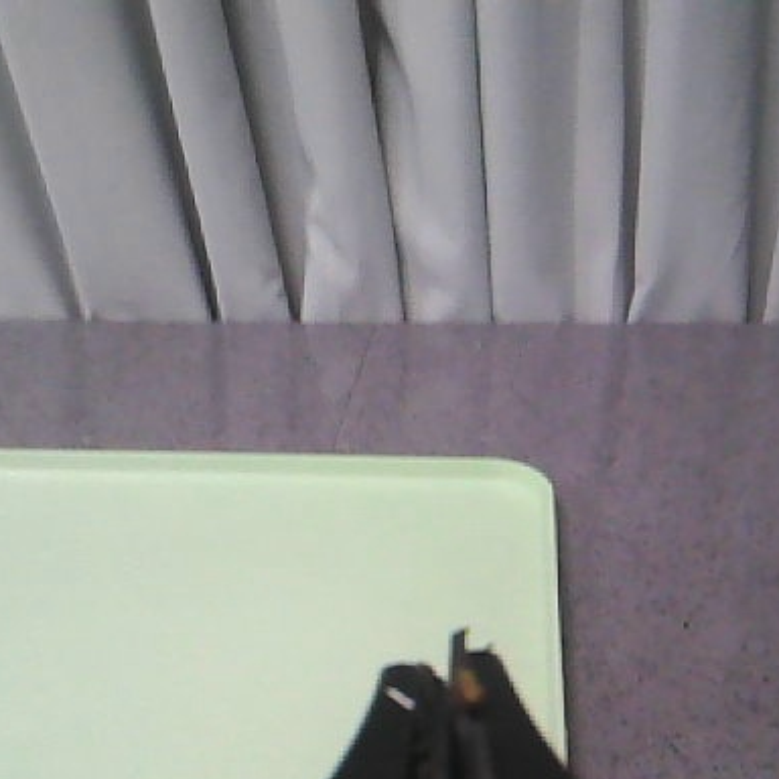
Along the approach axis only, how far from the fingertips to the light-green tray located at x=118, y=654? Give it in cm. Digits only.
27.7
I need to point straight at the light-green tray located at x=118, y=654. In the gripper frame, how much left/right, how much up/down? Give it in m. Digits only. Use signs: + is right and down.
[-0.137, 0.157]
